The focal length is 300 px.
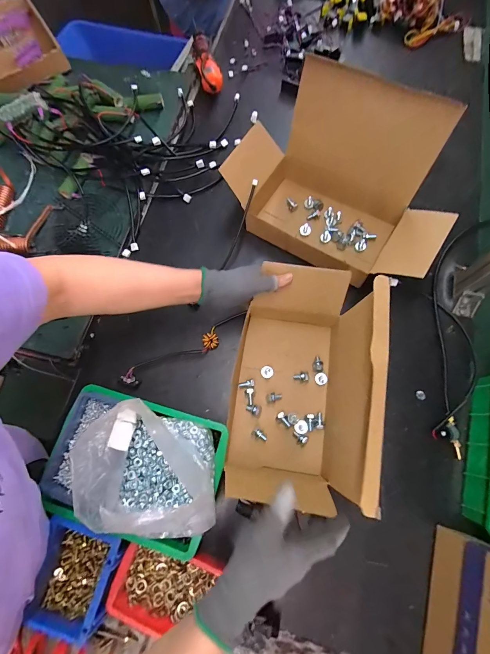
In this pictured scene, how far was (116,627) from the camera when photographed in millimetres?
445

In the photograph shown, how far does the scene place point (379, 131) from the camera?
1.648ft

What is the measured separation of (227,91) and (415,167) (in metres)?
0.531

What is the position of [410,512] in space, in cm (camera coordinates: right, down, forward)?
(25.4, 28.4, 46.2)

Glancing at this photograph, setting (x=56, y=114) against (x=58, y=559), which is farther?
(x=56, y=114)

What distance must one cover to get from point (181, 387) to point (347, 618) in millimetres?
420

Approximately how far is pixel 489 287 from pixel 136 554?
28.24 inches

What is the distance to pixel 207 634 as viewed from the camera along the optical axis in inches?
10.49

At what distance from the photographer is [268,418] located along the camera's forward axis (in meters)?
0.517

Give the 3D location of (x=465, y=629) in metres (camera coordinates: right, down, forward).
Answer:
(0.261, 0.357, 0.356)

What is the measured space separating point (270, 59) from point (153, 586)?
1171mm

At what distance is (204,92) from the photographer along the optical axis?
76.3 cm

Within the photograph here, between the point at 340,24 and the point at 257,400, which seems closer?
the point at 257,400

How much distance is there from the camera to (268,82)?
2.536ft

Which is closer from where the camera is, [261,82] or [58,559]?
[58,559]

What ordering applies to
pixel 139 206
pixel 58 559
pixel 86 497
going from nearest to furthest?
1. pixel 86 497
2. pixel 58 559
3. pixel 139 206

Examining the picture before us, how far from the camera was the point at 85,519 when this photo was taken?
13.64 inches

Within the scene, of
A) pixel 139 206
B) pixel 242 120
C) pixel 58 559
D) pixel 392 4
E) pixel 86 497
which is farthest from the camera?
pixel 392 4

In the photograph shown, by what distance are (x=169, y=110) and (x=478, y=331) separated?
841 millimetres

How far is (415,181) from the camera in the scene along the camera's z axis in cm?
51.5

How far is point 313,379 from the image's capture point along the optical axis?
52.8cm

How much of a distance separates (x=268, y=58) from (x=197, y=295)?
0.796 metres

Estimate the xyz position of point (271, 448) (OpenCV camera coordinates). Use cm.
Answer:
(4.4, 20.2, 50.1)
